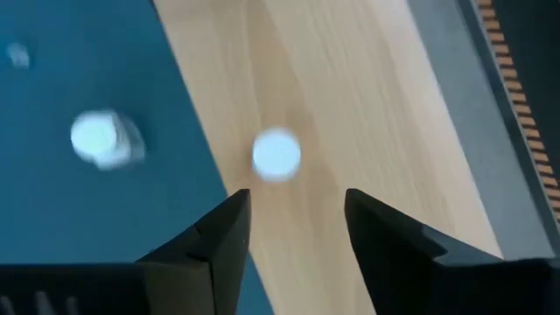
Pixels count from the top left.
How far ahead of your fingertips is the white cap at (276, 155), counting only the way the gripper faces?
0.101 m

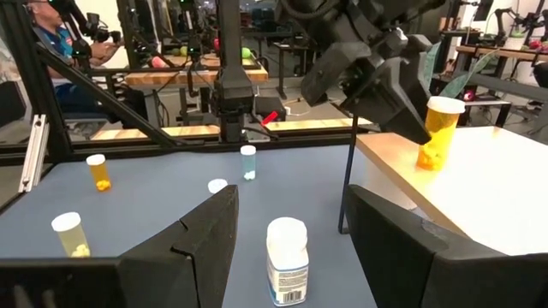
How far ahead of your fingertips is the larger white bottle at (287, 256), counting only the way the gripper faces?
0.117 m

